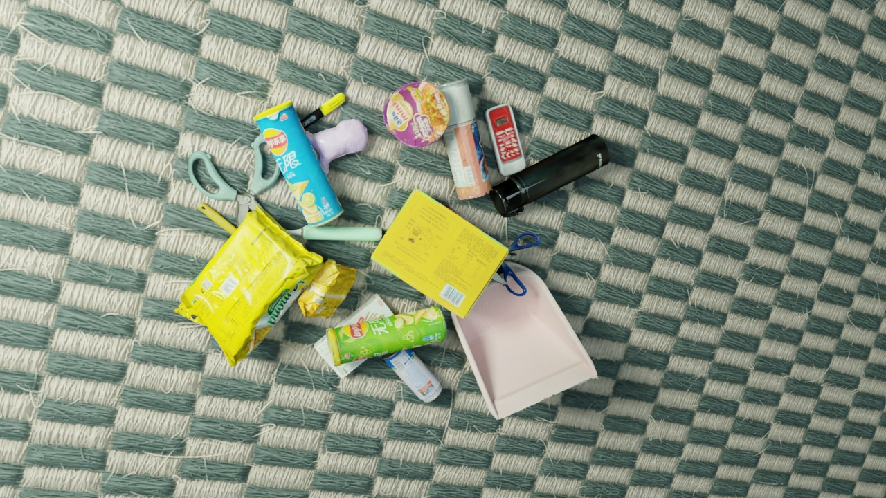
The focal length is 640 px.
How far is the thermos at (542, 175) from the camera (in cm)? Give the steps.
Opposite edges: (494, 206), (605, 143)
True size across the line of sight ≈ 25.4 cm
Apparent size = √((605 − 494)² + (206 − 143)²) = 128 px
Depth = focal length × true size ÷ apparent size = 640 × 25.4 ÷ 128 = 127.0 cm
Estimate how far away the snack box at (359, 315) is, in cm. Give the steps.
Opposite edges: (326, 363), (391, 310)
True size across the line of sight ≈ 16.2 cm
Apparent size = √((391 − 326)² + (363 − 310)²) = 84 px
Depth = focal length × true size ÷ apparent size = 640 × 16.2 ÷ 84 = 123.4 cm
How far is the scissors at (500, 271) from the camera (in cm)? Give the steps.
Opposite edges: (447, 202), (504, 285)
True size across the line of sight ≈ 19.4 cm
Apparent size = √((504 − 447)² + (285 − 202)²) = 101 px
Depth = focal length × true size ÷ apparent size = 640 × 19.4 ÷ 101 = 122.9 cm
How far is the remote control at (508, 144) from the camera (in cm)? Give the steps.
Opposite edges: (497, 105), (514, 173)
True size across the line of sight ≈ 13.8 cm
Apparent size = √((514 − 497)² + (173 − 105)²) = 70 px
Depth = focal length × true size ÷ apparent size = 640 × 13.8 ÷ 70 = 126.2 cm
